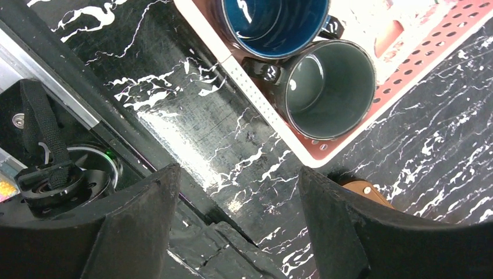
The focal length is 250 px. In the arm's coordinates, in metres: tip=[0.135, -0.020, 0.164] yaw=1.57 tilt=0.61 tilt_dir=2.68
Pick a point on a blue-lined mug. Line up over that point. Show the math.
Blue-lined mug: pixel (269, 27)
Spot straight below the gripper: (199, 114)
Offset right in the picture ≈ 0.074 m
Offset up in the picture ≈ 0.092 m
Picture right, in the arm's axes = (cos(yaw), sin(yaw)) = (cos(1.57), sin(1.57)) = (0.001, 1.000)
Picture up, in the arm's axes = (-sin(yaw), cos(yaw)) = (-1.000, 0.001)
Move = offset right · picture right + offset up · picture up = 0.074 · (0.001, 1.000) + 0.092 · (-1.000, 0.001) = (-0.092, 0.074) m
Goal = tip + move = (0.135, -0.020) + (-0.092, 0.074) = (0.043, 0.054) m
Length of the move = √((-0.092)² + 0.074²) = 0.118 m
Already lined up (within 0.02 m)? 0.118 ≥ 0.02, so no
